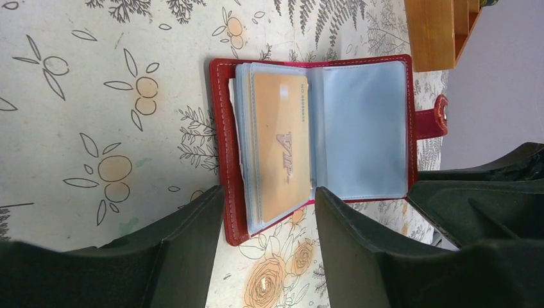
### Side offset from my fingertips to the gold credit card at pixel (280, 89) (m)?
right: 0.006

### How far in front of the tool tip does the gold credit card at pixel (280, 89) sit along the gripper's axis, ignoring sideways offset (m)? Just the number.
0.054

